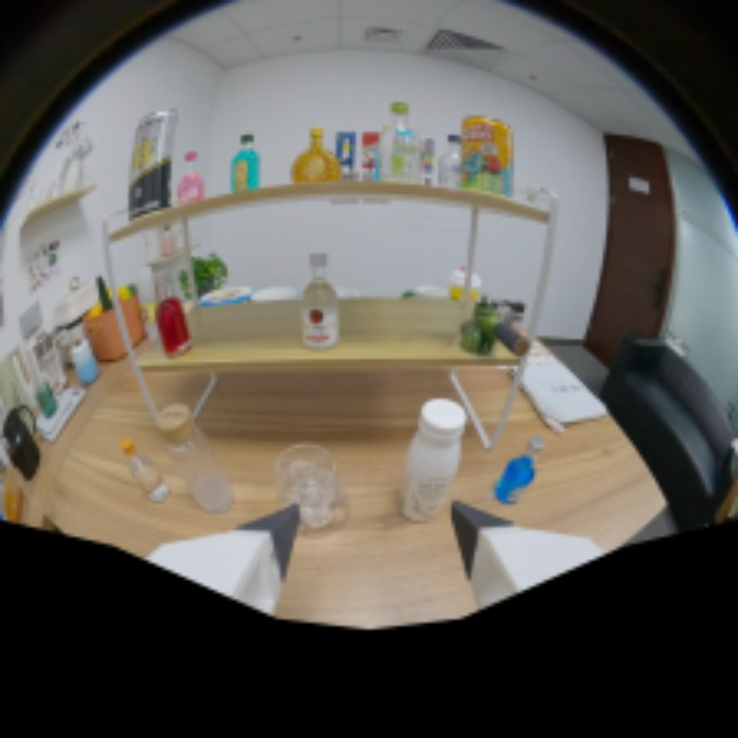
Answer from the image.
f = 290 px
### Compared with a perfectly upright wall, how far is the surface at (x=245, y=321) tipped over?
about 89 degrees

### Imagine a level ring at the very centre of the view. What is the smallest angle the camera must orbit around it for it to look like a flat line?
about 31 degrees

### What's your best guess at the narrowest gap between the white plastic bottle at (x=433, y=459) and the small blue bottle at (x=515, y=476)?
about 9 cm

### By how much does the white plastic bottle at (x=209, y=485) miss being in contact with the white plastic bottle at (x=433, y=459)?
about 19 cm

